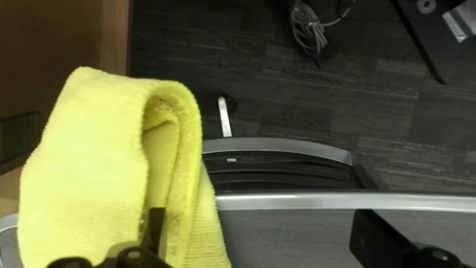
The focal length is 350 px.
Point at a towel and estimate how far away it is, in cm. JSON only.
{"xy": [114, 165], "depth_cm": 16.2}
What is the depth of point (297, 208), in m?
0.186
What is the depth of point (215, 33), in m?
1.160
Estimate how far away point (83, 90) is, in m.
0.170
